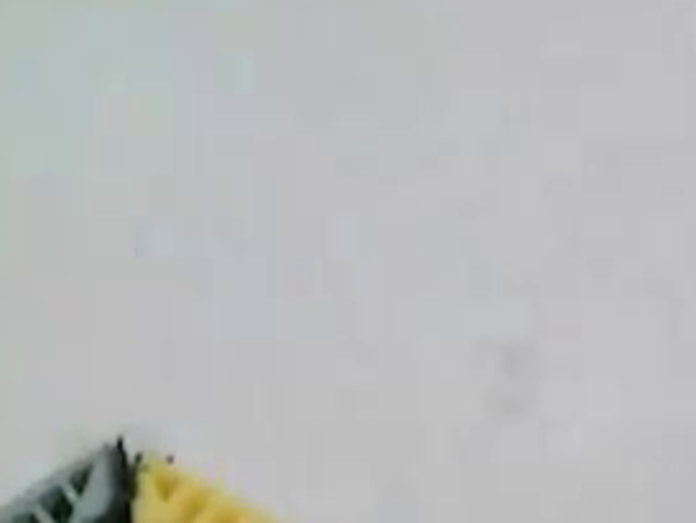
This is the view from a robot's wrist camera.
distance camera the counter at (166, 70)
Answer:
From the viewpoint of this photo, the counter at (166, 70) is 299 mm away.
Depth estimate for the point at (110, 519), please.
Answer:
The camera is separated from the point at (110, 519) by 117 mm.
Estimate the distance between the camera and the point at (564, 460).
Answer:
The photo places the point at (564, 460) at a depth of 252 mm.
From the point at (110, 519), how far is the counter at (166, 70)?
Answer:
The distance from the point at (110, 519) to the counter at (166, 70) is 199 mm.
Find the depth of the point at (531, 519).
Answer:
The point at (531, 519) has a depth from the camera of 248 mm.
